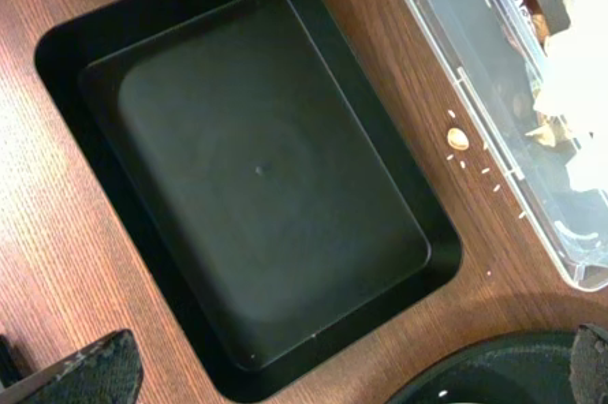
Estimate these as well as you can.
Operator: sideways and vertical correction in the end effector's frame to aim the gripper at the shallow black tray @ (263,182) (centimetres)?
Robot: Left by 7.1 cm, down by 6.5 cm
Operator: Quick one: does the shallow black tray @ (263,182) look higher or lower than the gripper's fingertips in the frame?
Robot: Higher
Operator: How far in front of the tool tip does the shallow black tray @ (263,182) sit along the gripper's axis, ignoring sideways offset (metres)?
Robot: 0.229 m
